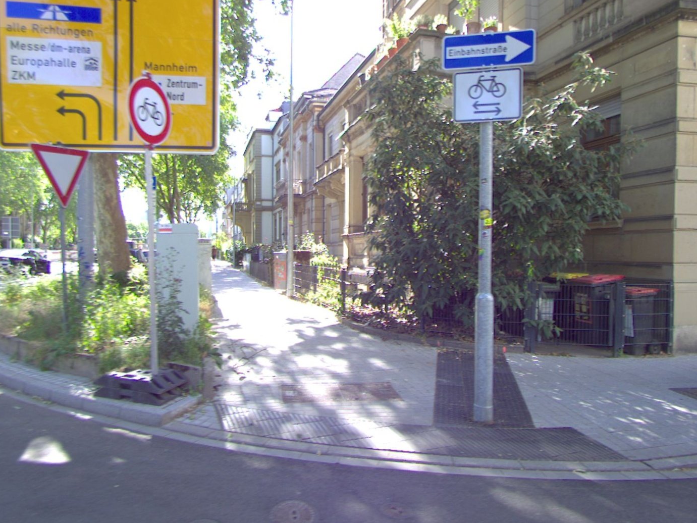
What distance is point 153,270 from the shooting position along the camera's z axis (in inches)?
208

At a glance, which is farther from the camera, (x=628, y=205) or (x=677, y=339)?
(x=628, y=205)

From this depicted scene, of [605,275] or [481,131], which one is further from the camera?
[605,275]

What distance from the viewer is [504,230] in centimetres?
730

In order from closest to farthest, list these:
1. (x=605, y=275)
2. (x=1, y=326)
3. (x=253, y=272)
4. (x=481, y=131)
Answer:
1. (x=481, y=131)
2. (x=1, y=326)
3. (x=605, y=275)
4. (x=253, y=272)

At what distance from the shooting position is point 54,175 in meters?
6.06

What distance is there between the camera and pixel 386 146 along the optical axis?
22.5 feet

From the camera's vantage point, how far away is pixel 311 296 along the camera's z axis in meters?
11.8

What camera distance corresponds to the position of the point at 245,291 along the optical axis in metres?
15.2

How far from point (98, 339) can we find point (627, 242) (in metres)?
7.84

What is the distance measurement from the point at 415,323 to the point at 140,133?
4908mm

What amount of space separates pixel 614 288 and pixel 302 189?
83.8 ft

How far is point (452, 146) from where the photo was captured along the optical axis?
8080mm

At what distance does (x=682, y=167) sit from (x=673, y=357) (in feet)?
8.74

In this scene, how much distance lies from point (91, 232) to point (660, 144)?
36.0 feet

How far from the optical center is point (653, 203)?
7.66 meters

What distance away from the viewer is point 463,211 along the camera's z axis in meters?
6.46

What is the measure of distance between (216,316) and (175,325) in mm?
4093

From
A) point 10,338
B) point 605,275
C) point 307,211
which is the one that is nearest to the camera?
point 10,338

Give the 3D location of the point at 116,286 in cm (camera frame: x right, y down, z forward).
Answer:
(-489, 51, 1029)

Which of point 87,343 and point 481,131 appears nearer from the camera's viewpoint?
point 481,131

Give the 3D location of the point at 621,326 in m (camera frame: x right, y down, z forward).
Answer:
(3.94, 0.90, 7.35)

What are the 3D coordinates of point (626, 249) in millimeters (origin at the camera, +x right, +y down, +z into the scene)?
(4438, -180, 8122)
